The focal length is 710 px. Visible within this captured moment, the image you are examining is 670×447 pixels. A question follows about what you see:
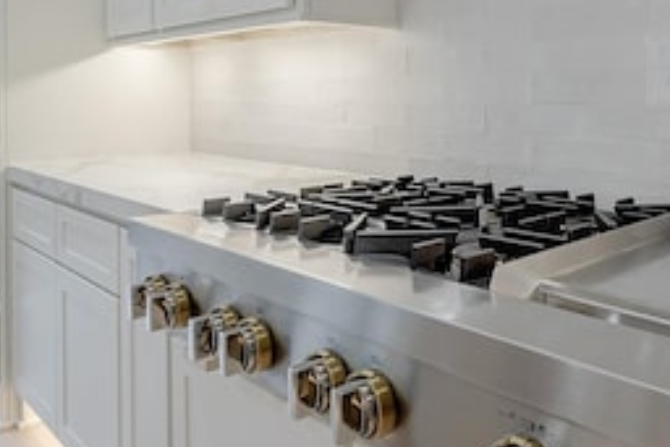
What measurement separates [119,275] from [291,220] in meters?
0.75

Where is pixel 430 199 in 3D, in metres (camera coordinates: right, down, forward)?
(0.19, -0.05, 1.36)

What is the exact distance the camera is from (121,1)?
8.17 ft

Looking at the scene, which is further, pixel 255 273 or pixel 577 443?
pixel 255 273

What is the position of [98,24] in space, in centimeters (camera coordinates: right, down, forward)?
(-80, -72, 266)

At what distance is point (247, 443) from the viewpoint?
1285 millimetres

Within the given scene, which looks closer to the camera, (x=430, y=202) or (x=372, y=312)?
(x=372, y=312)

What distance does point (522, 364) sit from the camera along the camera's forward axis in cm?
67

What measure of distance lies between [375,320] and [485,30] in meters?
0.91

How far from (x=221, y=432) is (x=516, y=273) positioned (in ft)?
2.37

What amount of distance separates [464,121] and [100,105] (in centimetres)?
155

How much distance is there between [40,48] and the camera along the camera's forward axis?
8.42 feet

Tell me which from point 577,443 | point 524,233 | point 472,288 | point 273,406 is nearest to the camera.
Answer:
point 577,443

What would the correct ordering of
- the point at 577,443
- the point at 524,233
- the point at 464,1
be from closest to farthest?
the point at 577,443
the point at 524,233
the point at 464,1

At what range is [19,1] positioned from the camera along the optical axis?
251 centimetres

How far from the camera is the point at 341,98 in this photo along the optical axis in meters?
2.02

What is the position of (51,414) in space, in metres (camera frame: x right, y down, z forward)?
(-0.76, 0.51, 2.38)

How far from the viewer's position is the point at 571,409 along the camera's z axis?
63 cm

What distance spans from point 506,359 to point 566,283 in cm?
19

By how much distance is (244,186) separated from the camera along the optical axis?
1.87 m

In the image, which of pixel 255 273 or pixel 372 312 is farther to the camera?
pixel 255 273

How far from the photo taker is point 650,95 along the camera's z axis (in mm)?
1215

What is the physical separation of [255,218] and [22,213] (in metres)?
1.47
